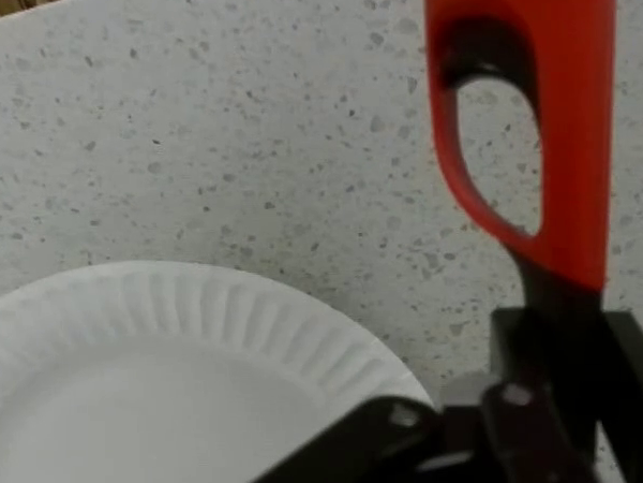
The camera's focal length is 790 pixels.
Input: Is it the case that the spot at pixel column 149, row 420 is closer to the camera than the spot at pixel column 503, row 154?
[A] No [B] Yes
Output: [A] No
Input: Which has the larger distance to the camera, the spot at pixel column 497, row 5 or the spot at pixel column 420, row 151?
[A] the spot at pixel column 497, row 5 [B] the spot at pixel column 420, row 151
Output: [B] the spot at pixel column 420, row 151
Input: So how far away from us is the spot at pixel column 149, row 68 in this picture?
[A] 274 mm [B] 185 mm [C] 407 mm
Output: [A] 274 mm
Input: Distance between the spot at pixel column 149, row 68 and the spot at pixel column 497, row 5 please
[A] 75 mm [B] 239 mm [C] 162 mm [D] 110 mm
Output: [C] 162 mm
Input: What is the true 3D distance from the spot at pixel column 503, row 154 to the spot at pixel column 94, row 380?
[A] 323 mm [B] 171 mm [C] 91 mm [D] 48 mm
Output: [B] 171 mm
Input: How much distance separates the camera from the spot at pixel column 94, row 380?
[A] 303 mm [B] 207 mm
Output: [A] 303 mm
